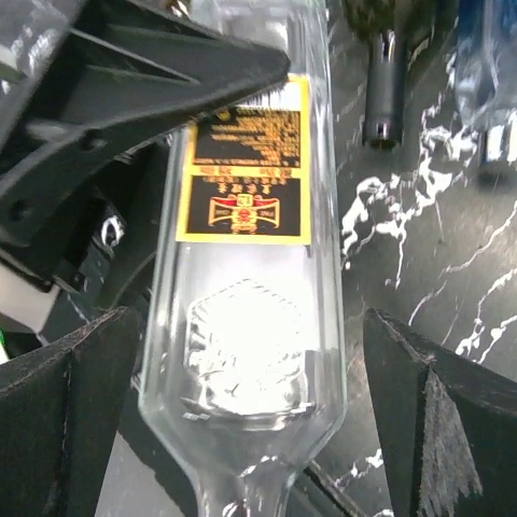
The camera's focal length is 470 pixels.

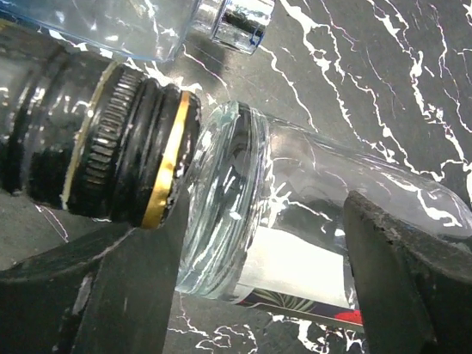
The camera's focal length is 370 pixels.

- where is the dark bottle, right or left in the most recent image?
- left
